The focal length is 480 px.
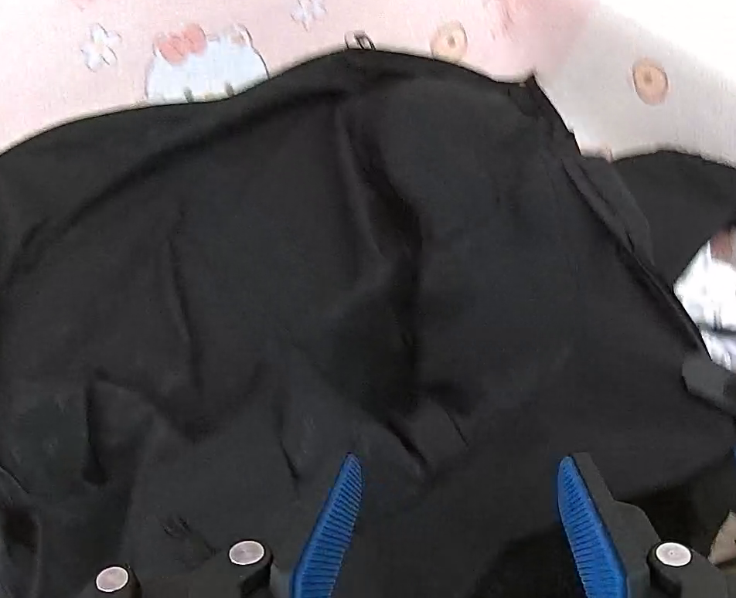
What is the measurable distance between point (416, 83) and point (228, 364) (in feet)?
1.249

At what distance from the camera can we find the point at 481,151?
426 mm

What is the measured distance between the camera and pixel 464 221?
1.217ft

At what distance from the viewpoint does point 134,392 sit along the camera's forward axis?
0.316 m

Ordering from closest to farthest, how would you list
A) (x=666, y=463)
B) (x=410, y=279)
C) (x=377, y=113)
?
1. (x=666, y=463)
2. (x=410, y=279)
3. (x=377, y=113)

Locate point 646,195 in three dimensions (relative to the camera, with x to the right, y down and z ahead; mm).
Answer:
(282, -112, 422)

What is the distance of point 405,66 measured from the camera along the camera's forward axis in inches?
22.45

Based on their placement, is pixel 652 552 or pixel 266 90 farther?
pixel 266 90

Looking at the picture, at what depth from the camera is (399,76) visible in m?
0.561

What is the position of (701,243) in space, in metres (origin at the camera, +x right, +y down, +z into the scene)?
(0.324, -0.061, 0.384)

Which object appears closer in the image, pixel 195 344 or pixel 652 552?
pixel 652 552

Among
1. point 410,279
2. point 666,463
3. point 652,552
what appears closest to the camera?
point 652,552

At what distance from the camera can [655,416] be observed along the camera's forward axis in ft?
0.678

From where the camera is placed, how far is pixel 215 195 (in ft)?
1.532

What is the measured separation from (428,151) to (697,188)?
29.9 cm

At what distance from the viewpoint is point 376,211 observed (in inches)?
17.31

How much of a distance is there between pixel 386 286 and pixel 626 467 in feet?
0.693

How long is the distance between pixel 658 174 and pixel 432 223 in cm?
27.8

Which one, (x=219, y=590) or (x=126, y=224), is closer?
(x=219, y=590)

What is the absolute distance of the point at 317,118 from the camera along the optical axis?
0.539 meters

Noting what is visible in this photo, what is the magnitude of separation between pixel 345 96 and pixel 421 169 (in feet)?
0.632

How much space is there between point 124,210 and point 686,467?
1.693 ft

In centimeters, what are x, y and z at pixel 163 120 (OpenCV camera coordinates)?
(-25.9, -21.6, 51.9)
